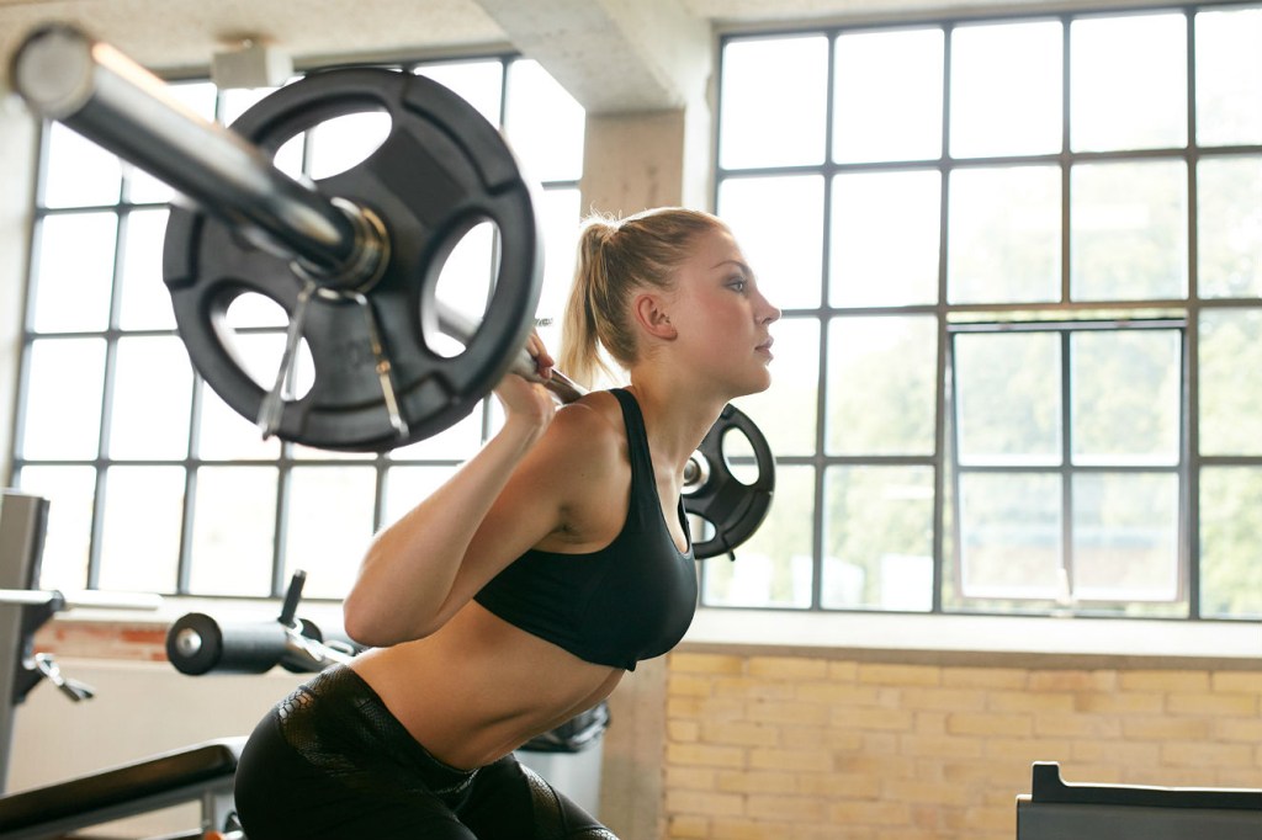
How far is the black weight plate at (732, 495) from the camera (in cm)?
273.2
